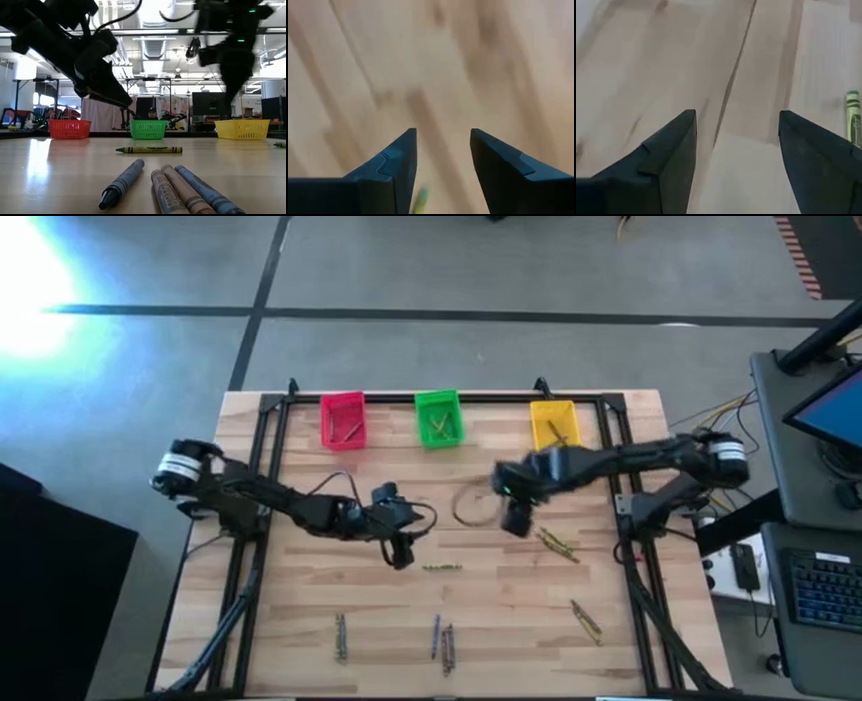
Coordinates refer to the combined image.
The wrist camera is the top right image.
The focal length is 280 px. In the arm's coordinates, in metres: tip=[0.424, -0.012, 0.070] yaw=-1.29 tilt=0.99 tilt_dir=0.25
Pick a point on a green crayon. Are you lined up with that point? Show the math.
Green crayon: at (852, 118)
Where the gripper would land if lowered vertically: (724, 177)
Error right in the picture ≈ 0.089 m
Error up in the picture ≈ 0.039 m
Picture right, in the arm's axes = (cos(yaw), sin(yaw)) = (cos(-1.29), sin(-1.29)) = (0.277, -0.961)
Picture up, in the arm's axes = (-sin(yaw), cos(yaw)) = (0.961, 0.277)
Move = error right * picture right + error up * picture up = 0.089 * (0.277, -0.961) + 0.039 * (0.961, 0.277) = (0.062, -0.075) m
New position = tip + move = (0.424, -0.012) + (0.062, -0.075) = (0.486, -0.087) m
Distance to move = sqrt(0.062^2 + (-0.075)^2) = 0.097 m
Lined up (within 0.02 m)? 0.097 >= 0.02, so no
